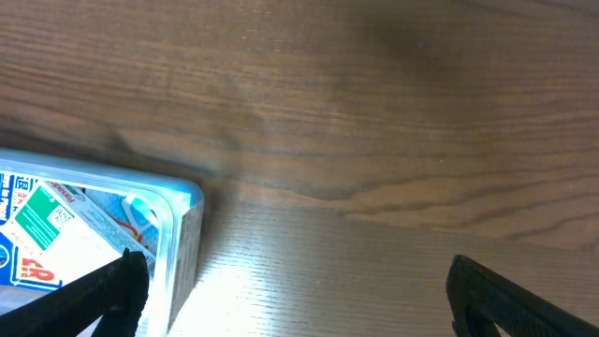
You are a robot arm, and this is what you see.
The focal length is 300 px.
The image puts the spot at pixel column 262, row 249 at a depth of 0.272 m.
The spot at pixel column 553, row 258 and the spot at pixel column 463, row 297 differ in depth, and the closer of them is the spot at pixel column 463, row 297.
The distance from the camera to the spot at pixel column 495, row 71 is 0.257 m.
